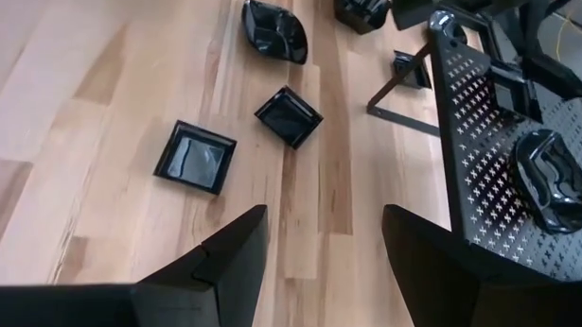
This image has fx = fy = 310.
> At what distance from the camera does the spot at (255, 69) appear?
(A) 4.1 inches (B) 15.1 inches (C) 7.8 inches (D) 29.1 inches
B
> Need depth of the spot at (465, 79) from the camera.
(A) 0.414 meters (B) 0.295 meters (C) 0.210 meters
B
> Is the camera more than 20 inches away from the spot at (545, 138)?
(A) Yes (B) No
B
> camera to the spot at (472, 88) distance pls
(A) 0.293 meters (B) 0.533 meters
A
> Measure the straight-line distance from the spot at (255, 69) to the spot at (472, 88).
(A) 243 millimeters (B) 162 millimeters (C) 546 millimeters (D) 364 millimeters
A
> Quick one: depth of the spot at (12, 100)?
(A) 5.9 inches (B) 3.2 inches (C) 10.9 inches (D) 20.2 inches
C
